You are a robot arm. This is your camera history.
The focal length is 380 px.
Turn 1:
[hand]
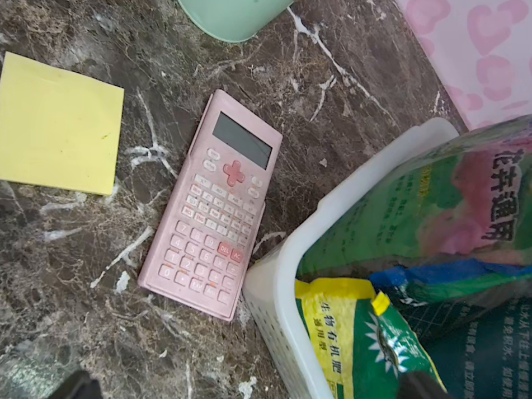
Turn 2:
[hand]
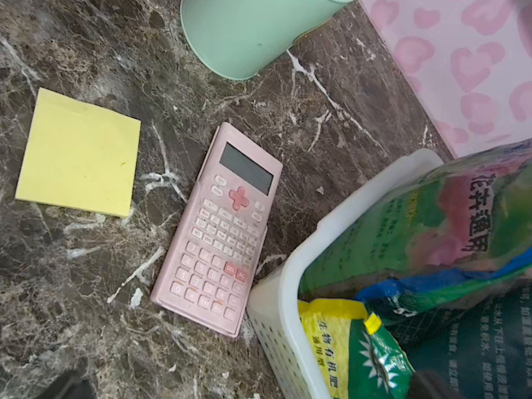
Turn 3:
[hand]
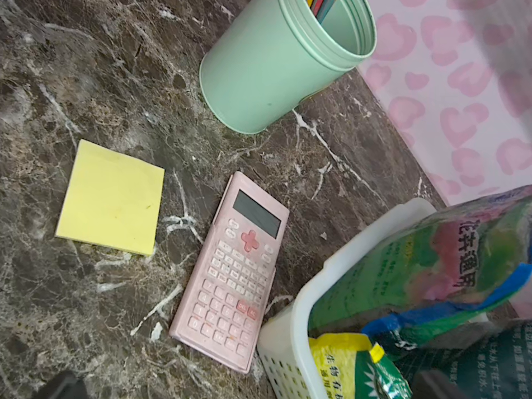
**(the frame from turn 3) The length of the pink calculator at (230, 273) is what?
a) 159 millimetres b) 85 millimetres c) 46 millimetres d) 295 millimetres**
a)

